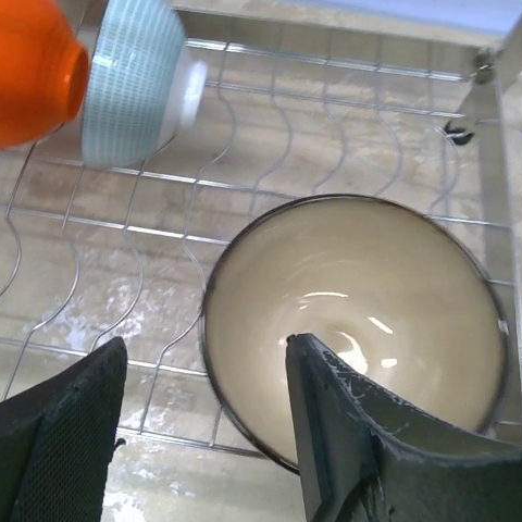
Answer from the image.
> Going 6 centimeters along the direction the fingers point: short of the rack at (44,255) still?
Yep
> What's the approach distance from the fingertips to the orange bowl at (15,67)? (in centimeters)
16.1
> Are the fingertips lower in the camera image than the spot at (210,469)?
Nope
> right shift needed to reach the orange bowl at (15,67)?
Nope
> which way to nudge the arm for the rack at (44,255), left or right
left
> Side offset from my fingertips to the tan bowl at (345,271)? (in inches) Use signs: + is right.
2.4
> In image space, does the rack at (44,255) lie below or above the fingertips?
Above
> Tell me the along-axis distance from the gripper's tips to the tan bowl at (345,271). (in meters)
0.072
